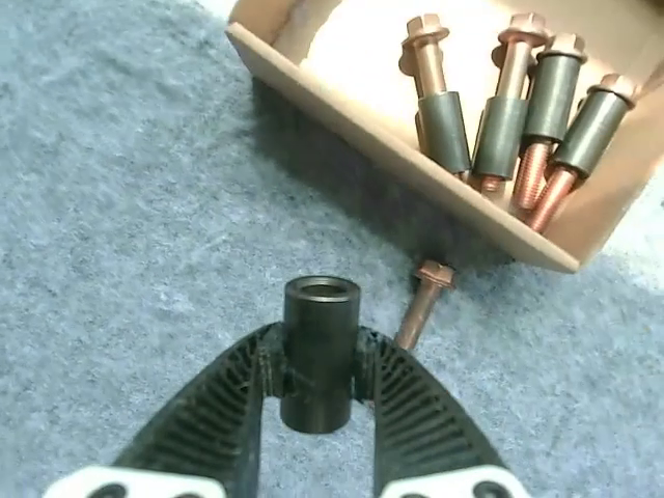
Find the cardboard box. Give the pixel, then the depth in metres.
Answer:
(416, 171), 0.174 metres

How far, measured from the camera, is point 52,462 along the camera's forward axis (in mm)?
219

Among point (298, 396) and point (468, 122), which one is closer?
point (298, 396)

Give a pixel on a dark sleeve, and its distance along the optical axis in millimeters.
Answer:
[315,357], 110 millimeters

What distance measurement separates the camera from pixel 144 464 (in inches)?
3.02

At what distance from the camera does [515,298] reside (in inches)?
8.72

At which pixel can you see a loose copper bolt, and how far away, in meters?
(419, 304), 0.210 meters

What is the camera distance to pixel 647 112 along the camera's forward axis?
0.651 feet

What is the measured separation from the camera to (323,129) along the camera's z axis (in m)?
0.214

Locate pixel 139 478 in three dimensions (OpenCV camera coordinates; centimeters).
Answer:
(-3.1, 3.5, 7.2)

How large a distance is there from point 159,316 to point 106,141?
8.3 cm

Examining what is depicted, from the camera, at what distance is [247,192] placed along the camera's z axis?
215 millimetres

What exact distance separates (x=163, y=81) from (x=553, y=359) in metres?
0.221

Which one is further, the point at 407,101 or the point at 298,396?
the point at 407,101

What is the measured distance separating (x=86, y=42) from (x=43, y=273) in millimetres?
105

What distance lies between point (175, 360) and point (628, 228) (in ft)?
0.724

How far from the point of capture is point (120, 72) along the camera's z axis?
20.9cm

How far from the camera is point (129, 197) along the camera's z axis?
21.3cm

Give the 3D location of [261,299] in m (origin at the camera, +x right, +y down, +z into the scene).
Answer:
(-0.038, 0.023, 0.218)
